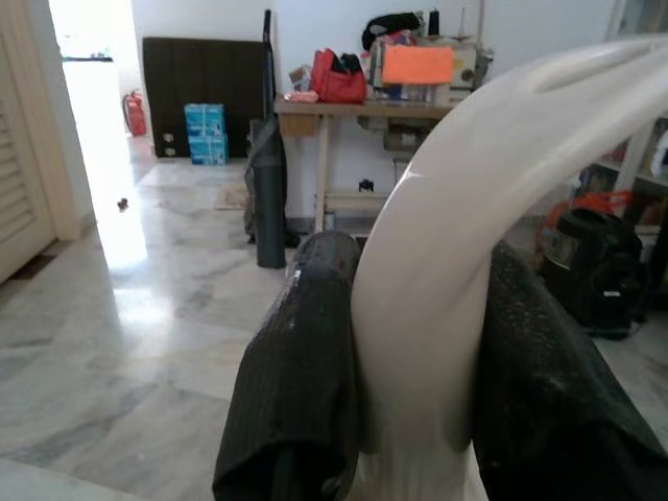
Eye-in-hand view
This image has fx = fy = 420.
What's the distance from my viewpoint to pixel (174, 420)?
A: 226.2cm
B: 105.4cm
B
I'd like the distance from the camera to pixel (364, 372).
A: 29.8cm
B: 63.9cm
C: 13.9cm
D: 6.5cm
D
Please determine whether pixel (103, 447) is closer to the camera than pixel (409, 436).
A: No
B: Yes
A
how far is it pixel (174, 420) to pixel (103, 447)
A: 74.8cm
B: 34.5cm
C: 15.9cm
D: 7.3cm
C
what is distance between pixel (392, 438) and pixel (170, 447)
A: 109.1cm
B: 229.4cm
A
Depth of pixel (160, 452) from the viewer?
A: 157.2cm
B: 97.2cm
B
